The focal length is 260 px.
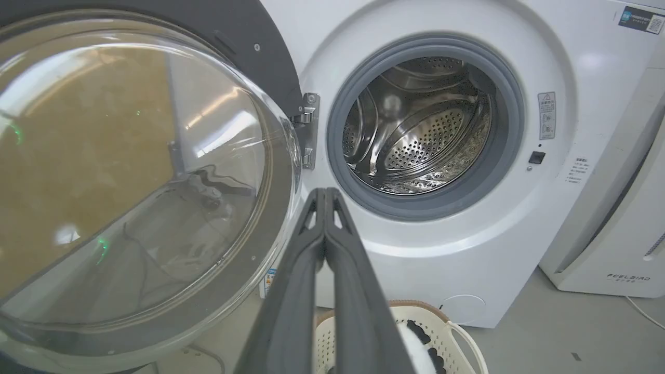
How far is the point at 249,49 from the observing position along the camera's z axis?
28.1cm

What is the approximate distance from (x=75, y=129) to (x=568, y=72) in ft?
1.942

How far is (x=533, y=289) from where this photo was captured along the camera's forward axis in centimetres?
79.6

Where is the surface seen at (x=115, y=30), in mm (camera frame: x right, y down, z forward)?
(-163, -115, 185)

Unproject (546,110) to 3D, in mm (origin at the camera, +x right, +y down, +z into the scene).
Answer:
(358, -116, 401)

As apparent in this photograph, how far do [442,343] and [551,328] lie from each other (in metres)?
0.438

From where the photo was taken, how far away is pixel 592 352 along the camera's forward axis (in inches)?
23.81

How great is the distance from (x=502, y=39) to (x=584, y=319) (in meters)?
0.857

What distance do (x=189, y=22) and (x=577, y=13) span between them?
49.1cm

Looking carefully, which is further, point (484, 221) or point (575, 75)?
point (484, 221)

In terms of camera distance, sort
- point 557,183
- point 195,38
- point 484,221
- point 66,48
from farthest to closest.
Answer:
point 484,221 → point 557,183 → point 195,38 → point 66,48

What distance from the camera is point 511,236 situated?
49.5 cm

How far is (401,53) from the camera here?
1.271ft

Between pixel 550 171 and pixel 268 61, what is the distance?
0.505 meters

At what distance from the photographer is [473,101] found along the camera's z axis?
725 mm

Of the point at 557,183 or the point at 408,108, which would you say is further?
the point at 408,108

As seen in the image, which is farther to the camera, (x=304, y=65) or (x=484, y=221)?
(x=484, y=221)

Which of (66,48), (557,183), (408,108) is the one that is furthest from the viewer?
(408,108)

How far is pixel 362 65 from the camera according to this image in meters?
0.409

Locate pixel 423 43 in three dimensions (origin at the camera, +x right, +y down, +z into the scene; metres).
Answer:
(0.144, -0.210, 0.381)

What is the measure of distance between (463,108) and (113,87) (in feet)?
2.614

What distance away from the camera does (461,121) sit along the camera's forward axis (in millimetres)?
748

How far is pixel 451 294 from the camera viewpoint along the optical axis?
58.3 cm
